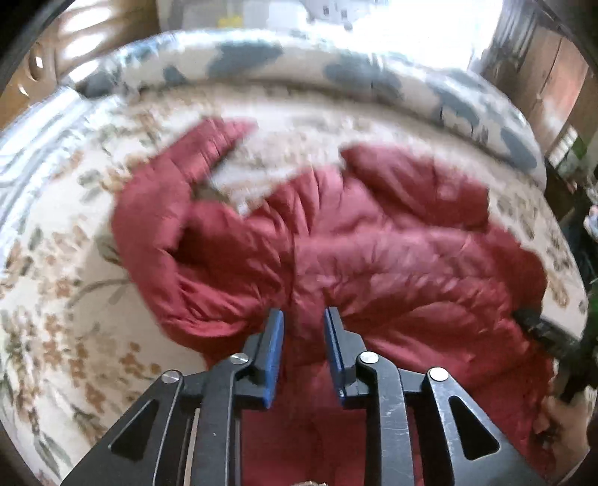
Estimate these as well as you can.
The real-world distance between the spot at pixel (413, 220) and the spot at pixel (242, 282) is approximately 7.3 inches.
The distance from the camera to the spot at pixel (242, 282) is 6.4 inches.
In camera coordinates, the spot at pixel (191, 312) has a depth of 5.5 inches.
The straight-line distance between the spot at pixel (383, 137) and the spot at pixel (262, 247) is 15.4 inches.
The estimated depth of the spot at pixel (416, 101) from the camera is 18.6 inches.
